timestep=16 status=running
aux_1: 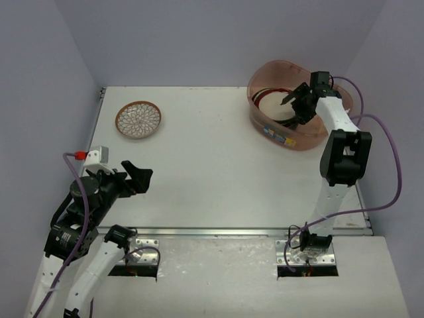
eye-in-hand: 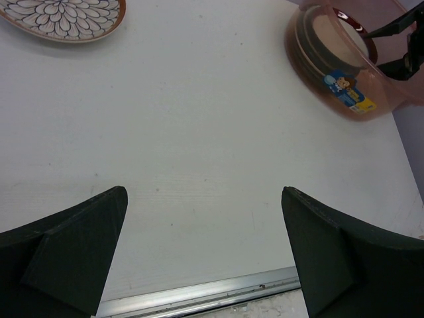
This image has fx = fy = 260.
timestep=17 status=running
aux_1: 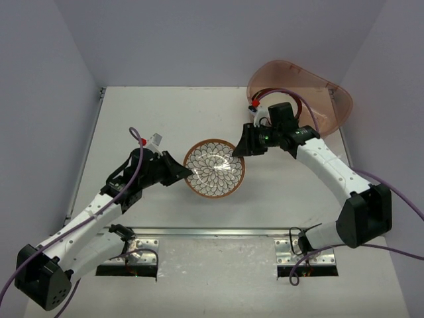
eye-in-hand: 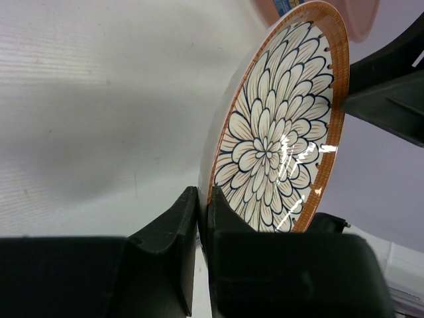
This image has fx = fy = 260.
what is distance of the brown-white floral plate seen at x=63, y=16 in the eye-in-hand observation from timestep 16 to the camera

The depth of the brown-white floral plate seen at x=63, y=16 in the eye-in-hand observation from timestep 16 is 41.7 cm.

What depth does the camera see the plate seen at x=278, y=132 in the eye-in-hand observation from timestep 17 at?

The plate seen at x=278, y=132 in the eye-in-hand observation from timestep 17 appears at a camera distance of 21.0 cm.

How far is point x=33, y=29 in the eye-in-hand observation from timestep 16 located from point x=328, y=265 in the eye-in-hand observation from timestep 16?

The distance separating point x=33, y=29 in the eye-in-hand observation from timestep 16 and point x=328, y=265 in the eye-in-hand observation from timestep 16 is roughly 48.9 cm.

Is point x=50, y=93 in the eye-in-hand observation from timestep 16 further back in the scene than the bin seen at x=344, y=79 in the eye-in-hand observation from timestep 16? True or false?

False

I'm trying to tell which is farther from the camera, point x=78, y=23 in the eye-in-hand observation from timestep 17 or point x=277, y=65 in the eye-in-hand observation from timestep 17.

Comparing how far point x=78, y=23 in the eye-in-hand observation from timestep 17 and point x=277, y=65 in the eye-in-hand observation from timestep 17 are from the camera, the farther is point x=78, y=23 in the eye-in-hand observation from timestep 17.

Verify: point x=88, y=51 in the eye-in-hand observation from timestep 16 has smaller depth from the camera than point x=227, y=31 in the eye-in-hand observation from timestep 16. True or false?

True

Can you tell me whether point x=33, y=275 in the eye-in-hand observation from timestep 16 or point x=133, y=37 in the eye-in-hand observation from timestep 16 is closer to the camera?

Looking at point x=33, y=275 in the eye-in-hand observation from timestep 16 and point x=133, y=37 in the eye-in-hand observation from timestep 16, the camera sits closer to point x=33, y=275 in the eye-in-hand observation from timestep 16.

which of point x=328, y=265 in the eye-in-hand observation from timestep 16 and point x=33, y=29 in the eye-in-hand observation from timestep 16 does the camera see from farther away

Depth comparison of point x=328, y=265 in the eye-in-hand observation from timestep 16 and point x=33, y=29 in the eye-in-hand observation from timestep 16: the farther is point x=33, y=29 in the eye-in-hand observation from timestep 16.

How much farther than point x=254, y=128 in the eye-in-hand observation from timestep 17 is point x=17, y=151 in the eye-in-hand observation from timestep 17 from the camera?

Point x=17, y=151 in the eye-in-hand observation from timestep 17 is farther from the camera than point x=254, y=128 in the eye-in-hand observation from timestep 17 by 3.3 cm.

